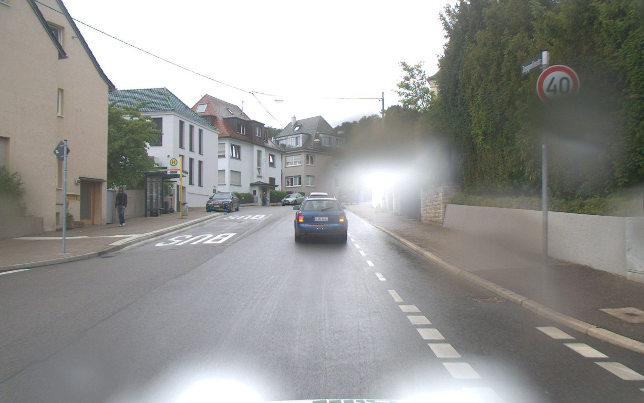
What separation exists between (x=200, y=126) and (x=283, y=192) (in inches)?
944

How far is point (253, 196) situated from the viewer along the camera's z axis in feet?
220

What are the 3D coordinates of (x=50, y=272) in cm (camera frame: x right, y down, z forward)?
(-605, 155, 1183)

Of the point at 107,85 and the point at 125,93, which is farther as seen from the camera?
the point at 125,93

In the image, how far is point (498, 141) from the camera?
1654 cm

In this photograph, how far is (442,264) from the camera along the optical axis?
39.6 feet

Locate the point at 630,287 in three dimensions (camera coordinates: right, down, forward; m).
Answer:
(4.60, 1.30, 8.20)

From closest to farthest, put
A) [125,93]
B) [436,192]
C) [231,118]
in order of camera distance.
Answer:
[436,192], [125,93], [231,118]

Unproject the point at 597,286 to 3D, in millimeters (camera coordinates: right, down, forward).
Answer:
(4195, 1300, 8400)

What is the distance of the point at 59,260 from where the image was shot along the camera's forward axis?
13.5 metres

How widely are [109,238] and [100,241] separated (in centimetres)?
98

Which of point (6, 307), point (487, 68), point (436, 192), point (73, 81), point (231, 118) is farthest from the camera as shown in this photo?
point (231, 118)

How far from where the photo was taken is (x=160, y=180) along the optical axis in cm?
3764

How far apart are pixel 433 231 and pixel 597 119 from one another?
9160 millimetres

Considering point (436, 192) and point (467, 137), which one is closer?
point (467, 137)

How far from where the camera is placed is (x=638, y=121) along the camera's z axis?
942cm

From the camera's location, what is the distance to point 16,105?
20.6 metres

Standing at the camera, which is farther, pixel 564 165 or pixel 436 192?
pixel 436 192

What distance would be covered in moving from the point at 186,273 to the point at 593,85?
8.95 meters

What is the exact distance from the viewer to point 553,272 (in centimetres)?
979

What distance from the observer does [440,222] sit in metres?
22.8

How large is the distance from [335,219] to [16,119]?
13.1m

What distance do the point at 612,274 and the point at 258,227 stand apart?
53.8ft
